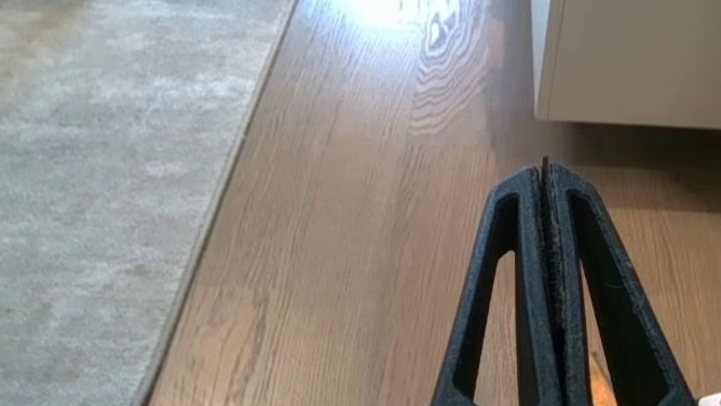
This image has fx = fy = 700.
distance camera pixel (394, 272)
Measure in cm. 97.7 centimetres.
Now find how far pixel (373, 71) is from pixel (388, 365). Measure in cm. 59.3 centimetres.
Pixel (388, 365) is how far from the camera (cm)? 88.1 centimetres.
Given 60 centimetres, is pixel (712, 113) nearer the camera than that? Return a boolean. False
Is it pixel (373, 71) or pixel (81, 274) that's closer to the camera? Pixel (81, 274).
Between pixel (394, 272) and pixel (712, 113), what's the distance (cm)? 51.7 centimetres.
How far do you reckon pixel (445, 211) is from pixel (81, 274) (cm)? 50.7 centimetres.
